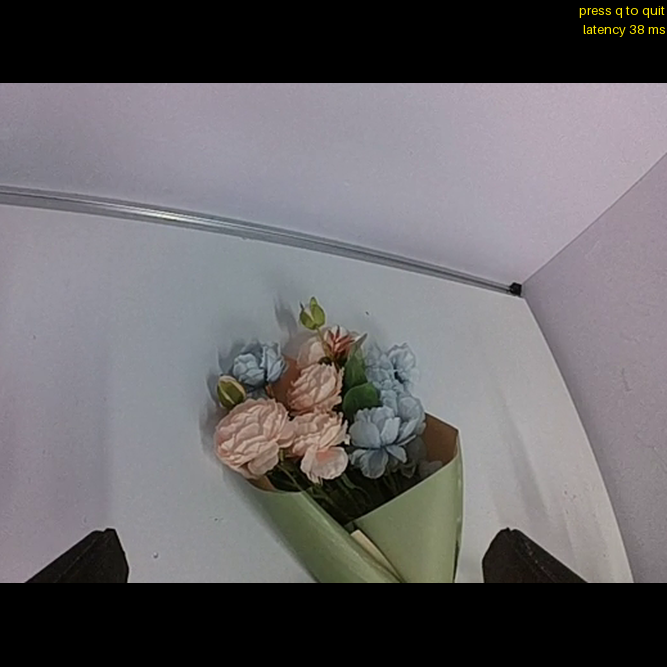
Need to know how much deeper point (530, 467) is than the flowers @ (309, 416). 0.212 m
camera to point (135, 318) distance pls 0.407 m
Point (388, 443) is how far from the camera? 0.386 m
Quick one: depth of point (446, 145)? 0.548 m
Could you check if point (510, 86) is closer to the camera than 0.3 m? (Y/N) N
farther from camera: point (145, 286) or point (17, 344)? point (145, 286)
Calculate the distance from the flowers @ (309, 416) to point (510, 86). 0.478 m
